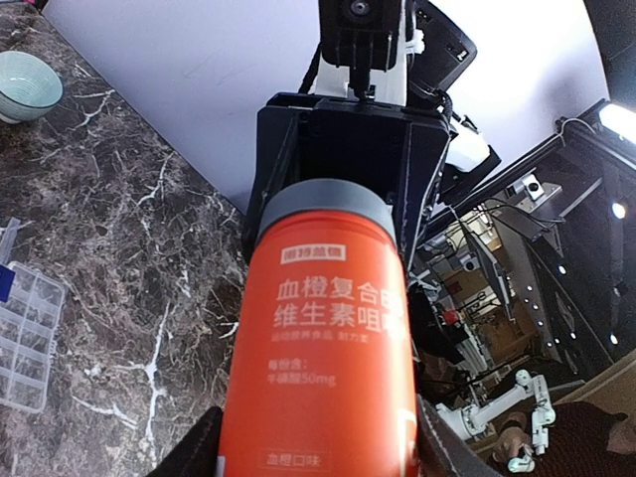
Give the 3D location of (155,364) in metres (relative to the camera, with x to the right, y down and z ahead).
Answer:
(-0.170, 0.137, 0.333)

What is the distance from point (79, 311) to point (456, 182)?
20.63 inches

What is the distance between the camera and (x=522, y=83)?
1.966 ft

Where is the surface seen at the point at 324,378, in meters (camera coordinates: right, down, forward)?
(0.003, 0.029, 0.068)

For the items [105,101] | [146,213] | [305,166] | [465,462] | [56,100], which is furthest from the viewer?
[105,101]

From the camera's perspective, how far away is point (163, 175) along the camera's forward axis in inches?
21.08

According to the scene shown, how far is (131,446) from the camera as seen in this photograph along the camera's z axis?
0.817 feet

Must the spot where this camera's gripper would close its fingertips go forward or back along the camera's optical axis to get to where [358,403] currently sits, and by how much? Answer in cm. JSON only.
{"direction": "back", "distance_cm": 2.8}

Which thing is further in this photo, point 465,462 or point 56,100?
point 56,100

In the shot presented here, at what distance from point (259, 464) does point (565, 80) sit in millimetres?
910

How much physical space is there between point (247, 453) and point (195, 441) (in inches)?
0.69

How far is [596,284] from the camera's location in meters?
3.40

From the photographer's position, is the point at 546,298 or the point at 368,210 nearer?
the point at 368,210

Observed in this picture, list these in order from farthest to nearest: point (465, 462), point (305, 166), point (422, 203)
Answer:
1. point (305, 166)
2. point (422, 203)
3. point (465, 462)

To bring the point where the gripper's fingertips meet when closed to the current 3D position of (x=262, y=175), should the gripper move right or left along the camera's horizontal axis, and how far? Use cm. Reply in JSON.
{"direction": "left", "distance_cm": 2.2}

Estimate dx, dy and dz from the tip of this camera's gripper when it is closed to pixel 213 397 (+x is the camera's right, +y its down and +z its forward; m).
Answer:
(-0.119, 0.136, 0.280)

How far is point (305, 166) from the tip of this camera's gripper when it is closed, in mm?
126

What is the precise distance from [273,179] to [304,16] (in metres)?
0.56

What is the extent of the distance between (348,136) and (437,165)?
0.05m

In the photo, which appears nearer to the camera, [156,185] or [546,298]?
[156,185]

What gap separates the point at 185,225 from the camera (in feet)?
1.70

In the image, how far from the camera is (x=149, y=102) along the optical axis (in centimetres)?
61.2

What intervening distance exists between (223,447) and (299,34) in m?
0.66

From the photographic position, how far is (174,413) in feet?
1.03

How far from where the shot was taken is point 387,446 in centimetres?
6.1

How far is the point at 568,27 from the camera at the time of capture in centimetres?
50.6

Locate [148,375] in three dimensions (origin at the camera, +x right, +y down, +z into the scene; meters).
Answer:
(-0.172, 0.144, 0.316)
